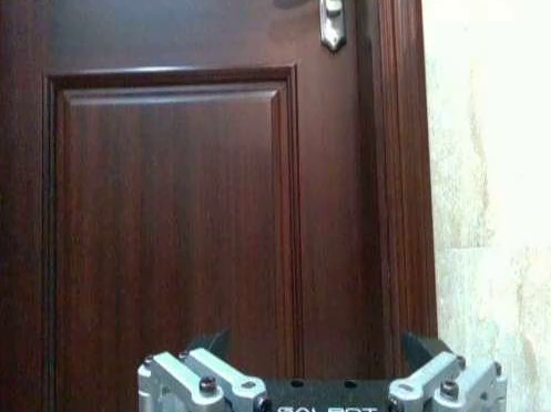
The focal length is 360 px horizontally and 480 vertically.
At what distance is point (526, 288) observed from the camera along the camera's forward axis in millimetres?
516

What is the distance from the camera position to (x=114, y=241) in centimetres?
64.3

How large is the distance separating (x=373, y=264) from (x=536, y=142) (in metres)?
0.288

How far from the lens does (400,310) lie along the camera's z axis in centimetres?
50.8

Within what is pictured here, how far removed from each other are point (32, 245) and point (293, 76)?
502 mm

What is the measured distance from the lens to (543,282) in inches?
20.31

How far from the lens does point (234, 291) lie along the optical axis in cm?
63.3

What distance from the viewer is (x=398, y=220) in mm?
520

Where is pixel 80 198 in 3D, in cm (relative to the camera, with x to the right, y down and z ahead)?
(-33.9, -0.9, 64.8)

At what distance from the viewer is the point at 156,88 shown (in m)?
0.659

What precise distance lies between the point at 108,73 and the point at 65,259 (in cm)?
25.5

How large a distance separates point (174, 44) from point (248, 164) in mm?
210

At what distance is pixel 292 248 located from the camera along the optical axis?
634 mm

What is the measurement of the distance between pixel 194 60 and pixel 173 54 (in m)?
0.038

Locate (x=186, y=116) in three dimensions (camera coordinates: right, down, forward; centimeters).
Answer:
(-15.7, -11.8, 65.5)

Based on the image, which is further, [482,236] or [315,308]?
[315,308]

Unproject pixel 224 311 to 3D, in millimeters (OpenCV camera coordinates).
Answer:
(-88, 139, 631)

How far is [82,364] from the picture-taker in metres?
0.629

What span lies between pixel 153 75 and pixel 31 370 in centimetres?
43.1

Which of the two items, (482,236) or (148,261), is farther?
(148,261)
